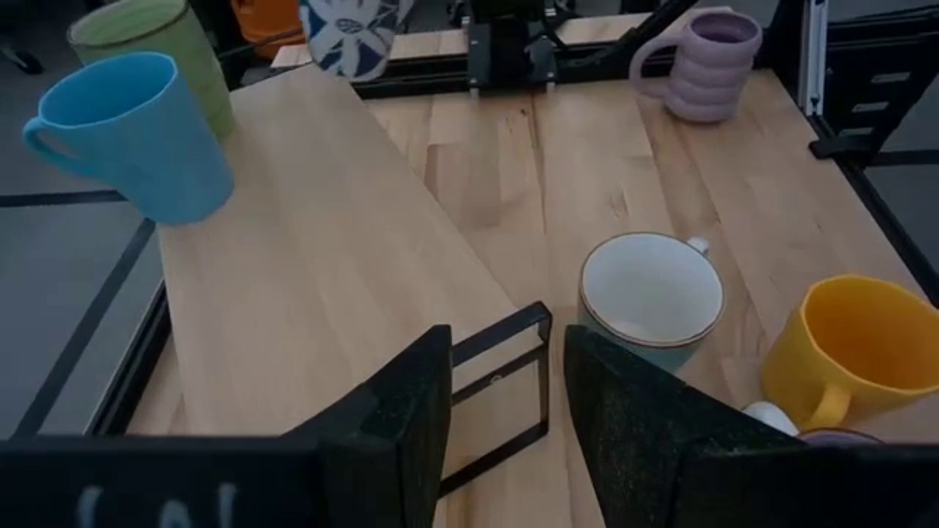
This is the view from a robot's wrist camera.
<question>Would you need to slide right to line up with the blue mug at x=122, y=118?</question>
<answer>no</answer>
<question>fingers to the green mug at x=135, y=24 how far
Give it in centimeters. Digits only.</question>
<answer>42.0</answer>
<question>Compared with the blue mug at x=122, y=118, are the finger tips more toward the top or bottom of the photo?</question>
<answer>bottom</answer>
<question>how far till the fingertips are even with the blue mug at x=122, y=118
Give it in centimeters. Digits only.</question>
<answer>20.0</answer>
